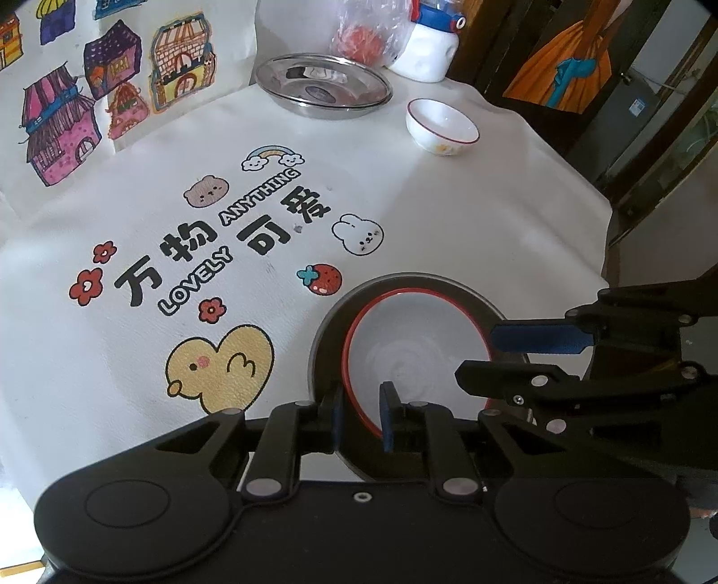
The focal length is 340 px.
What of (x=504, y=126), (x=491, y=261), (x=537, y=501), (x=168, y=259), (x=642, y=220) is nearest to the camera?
(x=537, y=501)

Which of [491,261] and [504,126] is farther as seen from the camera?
[504,126]

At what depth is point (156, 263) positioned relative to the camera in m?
0.209

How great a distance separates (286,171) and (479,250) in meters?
0.188

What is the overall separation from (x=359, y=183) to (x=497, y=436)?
26.4cm

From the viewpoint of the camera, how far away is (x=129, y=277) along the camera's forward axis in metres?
0.198

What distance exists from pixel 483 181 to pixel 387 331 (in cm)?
26.6

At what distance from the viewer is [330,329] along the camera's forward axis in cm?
16.3

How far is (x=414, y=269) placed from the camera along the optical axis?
0.857 feet

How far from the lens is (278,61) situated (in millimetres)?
326

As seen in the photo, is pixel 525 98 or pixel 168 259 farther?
pixel 525 98

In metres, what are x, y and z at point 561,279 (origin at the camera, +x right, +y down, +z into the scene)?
(0.206, -0.032, 0.303)

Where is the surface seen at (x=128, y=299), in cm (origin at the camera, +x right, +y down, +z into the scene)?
(-16.2, -0.7, 19.2)

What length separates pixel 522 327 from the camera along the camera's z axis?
0.532ft

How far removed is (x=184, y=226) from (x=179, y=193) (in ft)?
0.126

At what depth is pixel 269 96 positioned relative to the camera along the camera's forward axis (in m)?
0.330

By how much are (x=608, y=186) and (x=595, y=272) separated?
2.239 m

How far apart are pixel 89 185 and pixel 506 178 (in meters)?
0.457

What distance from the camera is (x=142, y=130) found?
255mm

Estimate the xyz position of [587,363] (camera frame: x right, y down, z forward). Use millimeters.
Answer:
(213, 51, 264)

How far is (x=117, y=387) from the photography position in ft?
0.543

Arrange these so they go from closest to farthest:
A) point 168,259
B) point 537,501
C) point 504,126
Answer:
point 537,501 → point 168,259 → point 504,126
